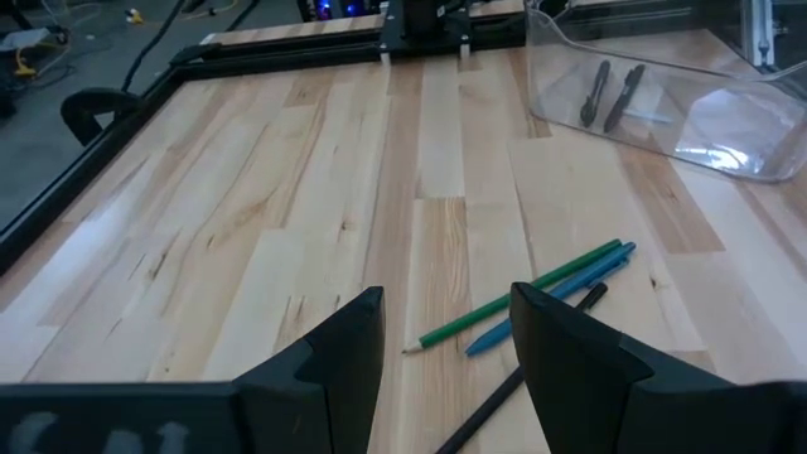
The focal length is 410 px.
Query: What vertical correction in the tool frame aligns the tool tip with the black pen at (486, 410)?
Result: The gripper's vertical error to the black pen at (486, 410), expressed in its own frame, is 12 centimetres down.
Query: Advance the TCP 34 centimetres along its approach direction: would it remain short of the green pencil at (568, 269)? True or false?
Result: False.
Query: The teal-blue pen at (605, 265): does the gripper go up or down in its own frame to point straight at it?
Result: For pointing at the teal-blue pen at (605, 265), the required vertical shift in the gripper's frame is down.
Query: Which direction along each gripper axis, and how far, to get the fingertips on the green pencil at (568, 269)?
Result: In the tool frame, the offset from the fingertips to the green pencil at (568, 269) is 10 centimetres right, 7 centimetres down and 16 centimetres forward.
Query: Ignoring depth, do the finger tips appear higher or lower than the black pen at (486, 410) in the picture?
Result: In the picture, the finger tips appear higher than the black pen at (486, 410).
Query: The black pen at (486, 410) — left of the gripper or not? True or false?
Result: False.
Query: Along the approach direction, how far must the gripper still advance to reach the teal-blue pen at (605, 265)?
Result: The forward distance from the fingertips along the gripper's axis to the teal-blue pen at (605, 265) is 16 centimetres.
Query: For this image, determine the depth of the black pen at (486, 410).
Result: The depth at the black pen at (486, 410) is 23 centimetres.
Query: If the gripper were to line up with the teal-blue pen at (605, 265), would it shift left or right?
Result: To grasp the teal-blue pen at (605, 265), the jaws have to slide right.
